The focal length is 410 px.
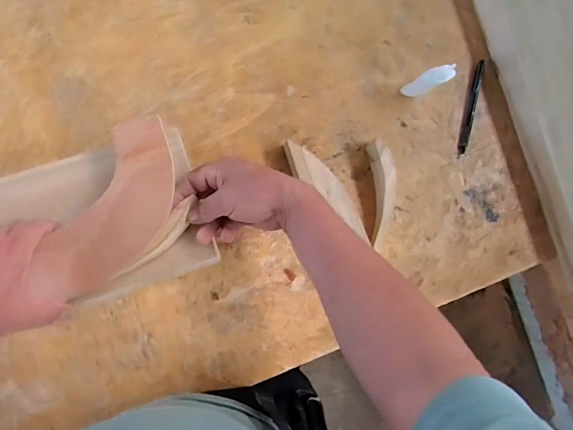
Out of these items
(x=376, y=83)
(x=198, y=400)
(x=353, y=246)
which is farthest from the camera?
(x=376, y=83)

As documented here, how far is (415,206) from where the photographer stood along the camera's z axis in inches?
23.35

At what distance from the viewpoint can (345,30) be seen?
587mm

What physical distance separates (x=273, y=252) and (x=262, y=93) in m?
0.219

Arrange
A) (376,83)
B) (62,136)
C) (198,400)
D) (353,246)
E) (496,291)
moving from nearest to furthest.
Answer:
(353,246)
(198,400)
(62,136)
(376,83)
(496,291)

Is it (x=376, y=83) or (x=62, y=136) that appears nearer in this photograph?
(x=62, y=136)

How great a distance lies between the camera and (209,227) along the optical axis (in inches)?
18.13

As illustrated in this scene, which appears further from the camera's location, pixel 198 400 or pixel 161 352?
pixel 161 352

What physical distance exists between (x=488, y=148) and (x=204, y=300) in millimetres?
467

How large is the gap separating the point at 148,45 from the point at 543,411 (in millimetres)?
1985

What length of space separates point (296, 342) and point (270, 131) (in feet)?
0.959

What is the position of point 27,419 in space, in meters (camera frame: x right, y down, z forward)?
(-0.323, 0.255, 0.511)

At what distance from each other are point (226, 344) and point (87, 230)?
0.235m

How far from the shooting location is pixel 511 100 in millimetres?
630

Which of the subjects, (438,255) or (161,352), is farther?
(438,255)

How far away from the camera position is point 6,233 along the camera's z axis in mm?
383

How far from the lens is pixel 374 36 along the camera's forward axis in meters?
0.593

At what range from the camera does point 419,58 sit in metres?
0.595

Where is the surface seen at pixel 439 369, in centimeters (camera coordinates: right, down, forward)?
(11.7, 11.8, 31.3)

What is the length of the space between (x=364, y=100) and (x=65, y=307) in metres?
0.460

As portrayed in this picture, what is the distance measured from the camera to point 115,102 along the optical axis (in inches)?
21.21

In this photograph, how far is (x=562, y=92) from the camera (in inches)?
23.56

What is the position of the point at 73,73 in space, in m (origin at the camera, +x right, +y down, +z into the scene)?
(-0.277, -0.185, 0.534)
